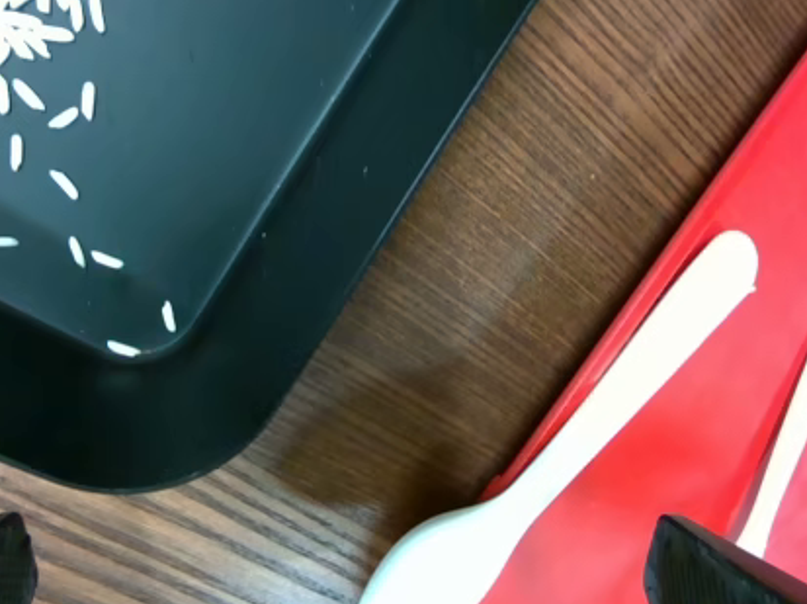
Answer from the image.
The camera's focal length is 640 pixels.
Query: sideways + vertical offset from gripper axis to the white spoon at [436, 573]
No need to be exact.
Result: right: 22 mm, down: 45 mm
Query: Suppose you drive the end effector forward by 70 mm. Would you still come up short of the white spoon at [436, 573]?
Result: no
